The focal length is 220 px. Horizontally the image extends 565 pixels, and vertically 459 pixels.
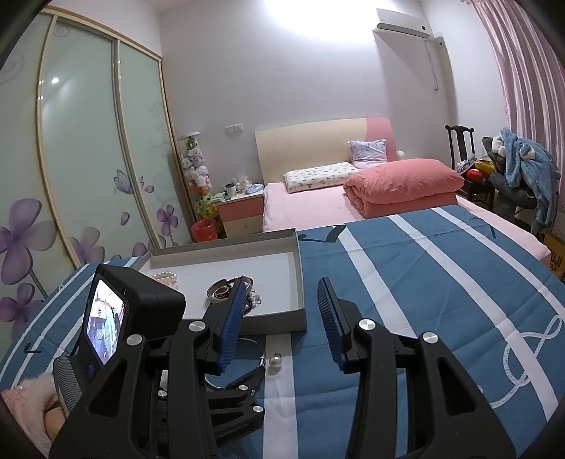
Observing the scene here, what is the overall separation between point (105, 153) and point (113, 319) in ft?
5.111

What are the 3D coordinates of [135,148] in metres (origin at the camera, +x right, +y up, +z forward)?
(-1.175, 0.642, 1.368)

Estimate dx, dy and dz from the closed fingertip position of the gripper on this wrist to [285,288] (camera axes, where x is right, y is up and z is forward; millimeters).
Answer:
(4, -46, 166)

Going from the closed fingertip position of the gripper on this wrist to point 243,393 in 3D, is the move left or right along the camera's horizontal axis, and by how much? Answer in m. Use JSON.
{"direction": "left", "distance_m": 0.029}

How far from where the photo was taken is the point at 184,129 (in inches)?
79.23

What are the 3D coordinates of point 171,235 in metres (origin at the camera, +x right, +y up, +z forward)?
(-1.020, -0.061, 1.819)

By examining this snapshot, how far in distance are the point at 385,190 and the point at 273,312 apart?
3.314ft

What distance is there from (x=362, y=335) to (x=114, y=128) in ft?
5.929

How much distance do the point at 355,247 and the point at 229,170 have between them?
207.6cm

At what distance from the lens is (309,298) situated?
0.270m

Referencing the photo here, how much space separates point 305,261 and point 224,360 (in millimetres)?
290

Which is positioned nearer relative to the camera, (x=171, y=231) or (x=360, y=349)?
(x=360, y=349)

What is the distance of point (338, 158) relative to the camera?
2112 mm

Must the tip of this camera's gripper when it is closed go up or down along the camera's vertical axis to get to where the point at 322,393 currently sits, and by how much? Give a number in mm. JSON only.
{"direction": "down", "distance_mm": 107}

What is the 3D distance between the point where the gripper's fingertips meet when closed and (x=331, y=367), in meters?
0.113

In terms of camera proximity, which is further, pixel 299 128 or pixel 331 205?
pixel 299 128

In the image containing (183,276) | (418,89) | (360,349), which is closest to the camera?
(360,349)

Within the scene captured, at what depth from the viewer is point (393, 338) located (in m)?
0.071

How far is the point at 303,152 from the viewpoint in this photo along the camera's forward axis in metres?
2.097

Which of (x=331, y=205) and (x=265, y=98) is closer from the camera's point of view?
(x=331, y=205)

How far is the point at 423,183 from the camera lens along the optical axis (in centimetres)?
100.6

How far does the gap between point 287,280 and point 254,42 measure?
8.151 feet

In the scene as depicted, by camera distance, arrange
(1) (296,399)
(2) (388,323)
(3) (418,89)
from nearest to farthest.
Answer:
1. (1) (296,399)
2. (2) (388,323)
3. (3) (418,89)

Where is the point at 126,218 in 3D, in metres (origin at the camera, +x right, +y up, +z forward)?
(-1.096, 0.073, 1.250)

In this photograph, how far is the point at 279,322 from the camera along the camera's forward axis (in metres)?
0.215

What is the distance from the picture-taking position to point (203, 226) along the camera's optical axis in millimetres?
2114

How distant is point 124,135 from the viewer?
119.9cm
